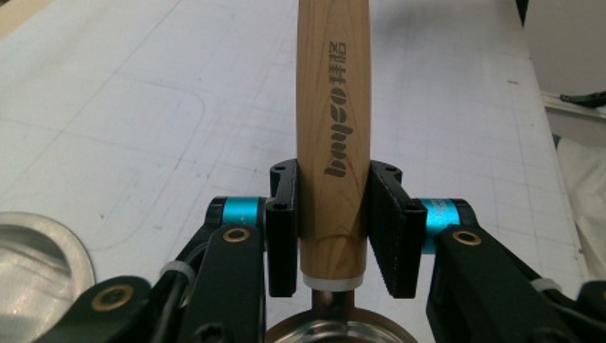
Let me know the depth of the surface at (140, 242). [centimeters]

Maybe 19.2cm.

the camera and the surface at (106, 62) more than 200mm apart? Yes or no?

yes

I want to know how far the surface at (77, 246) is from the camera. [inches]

7.4in or so.

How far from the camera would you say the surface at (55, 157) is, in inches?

Depth: 8.8in.

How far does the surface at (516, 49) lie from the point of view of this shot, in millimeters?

313mm from the camera.

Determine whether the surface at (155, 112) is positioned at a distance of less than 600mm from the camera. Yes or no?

yes

